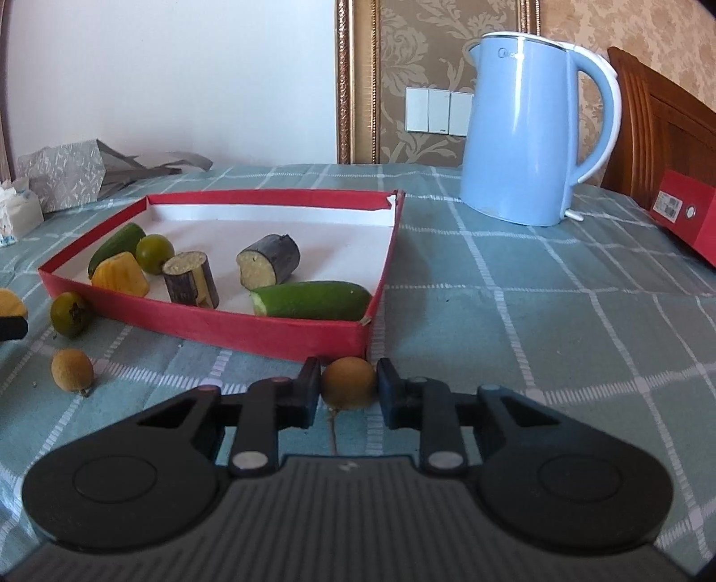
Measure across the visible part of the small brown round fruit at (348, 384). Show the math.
True size ≈ 2.1 cm
Endpoints: (345, 357), (352, 410)
Size in pixels = √((352 − 345)² + (410 − 357)²) = 53 px
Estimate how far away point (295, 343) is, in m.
0.17
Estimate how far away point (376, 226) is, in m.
0.32
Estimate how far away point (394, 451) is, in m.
0.14
